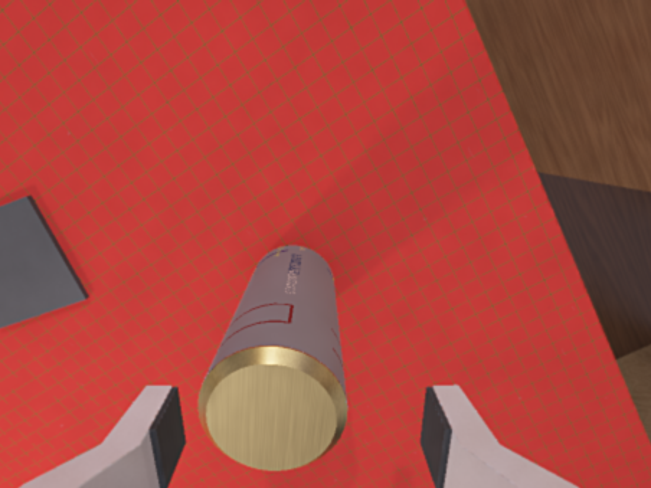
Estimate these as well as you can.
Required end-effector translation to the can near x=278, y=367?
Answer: Left 0.8 cm, up 1.1 cm and forward 0.9 cm.
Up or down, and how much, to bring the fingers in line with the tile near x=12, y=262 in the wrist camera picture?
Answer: Up 0.2 cm.
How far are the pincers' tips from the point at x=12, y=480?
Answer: 34.2 cm.
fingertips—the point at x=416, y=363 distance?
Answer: 17.7 cm.
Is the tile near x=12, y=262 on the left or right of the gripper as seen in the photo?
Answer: Left.
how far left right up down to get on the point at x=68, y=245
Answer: Left 15.6 cm and up 1.3 cm.
